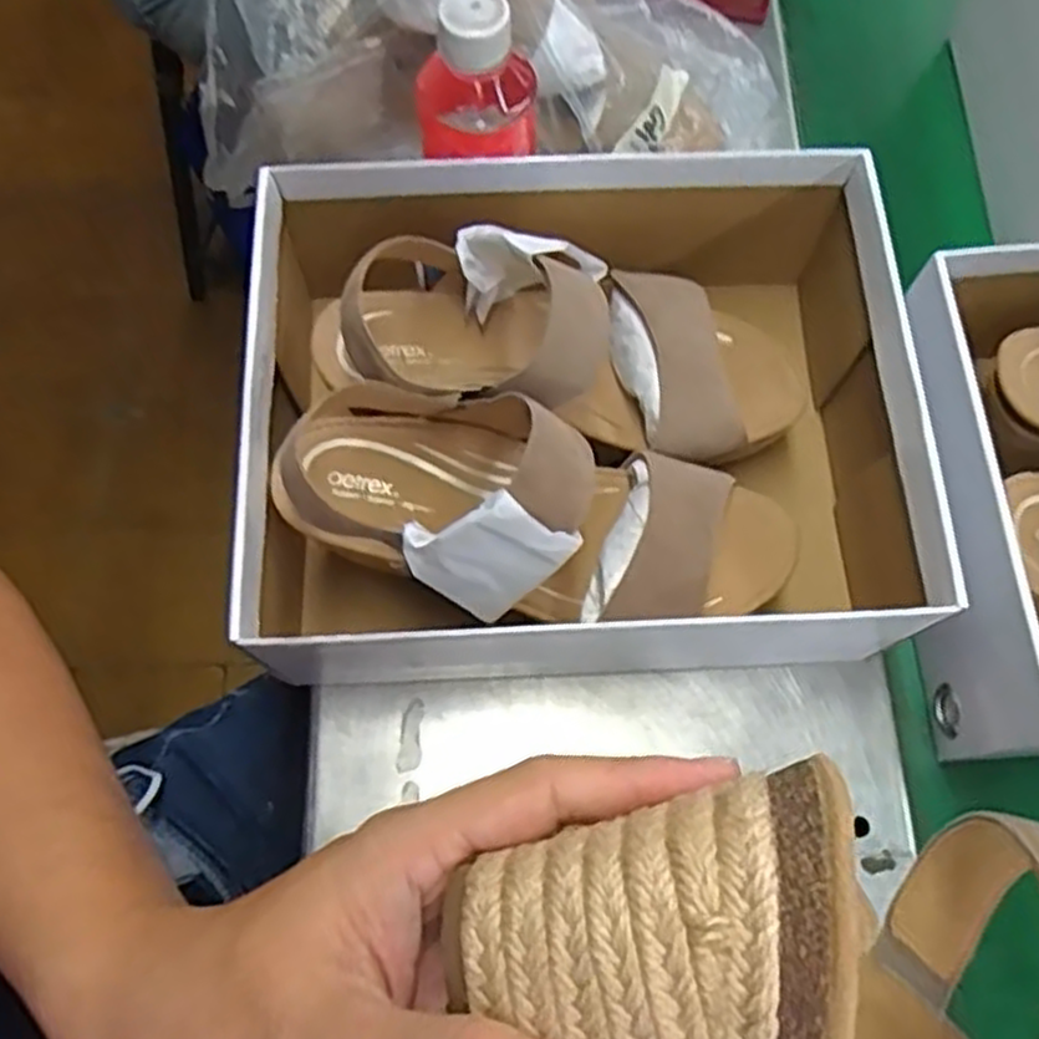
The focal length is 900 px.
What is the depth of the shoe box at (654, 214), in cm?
44.0
